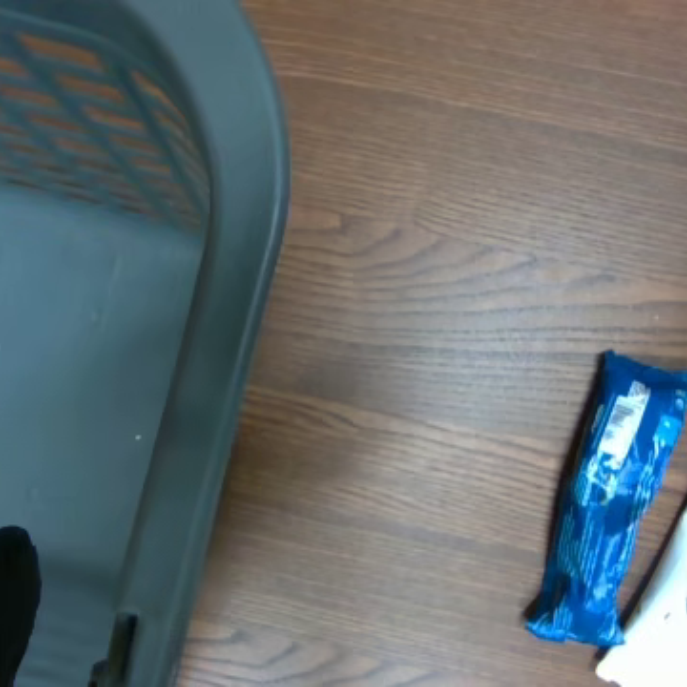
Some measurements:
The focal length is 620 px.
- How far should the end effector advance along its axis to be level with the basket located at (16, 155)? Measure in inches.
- 10.6 inches forward.
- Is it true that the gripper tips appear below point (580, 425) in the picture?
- Yes.
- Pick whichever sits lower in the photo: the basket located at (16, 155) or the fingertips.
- The fingertips are lower in the photo.
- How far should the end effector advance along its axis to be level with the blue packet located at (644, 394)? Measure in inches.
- 10.3 inches forward.
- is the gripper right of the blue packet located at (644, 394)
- no
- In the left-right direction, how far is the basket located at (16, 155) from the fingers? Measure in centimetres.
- It comes to 18.2 centimetres to the left.
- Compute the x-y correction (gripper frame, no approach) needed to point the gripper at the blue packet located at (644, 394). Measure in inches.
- It's 7.1 inches to the right and 4.9 inches down in the gripper's frame.
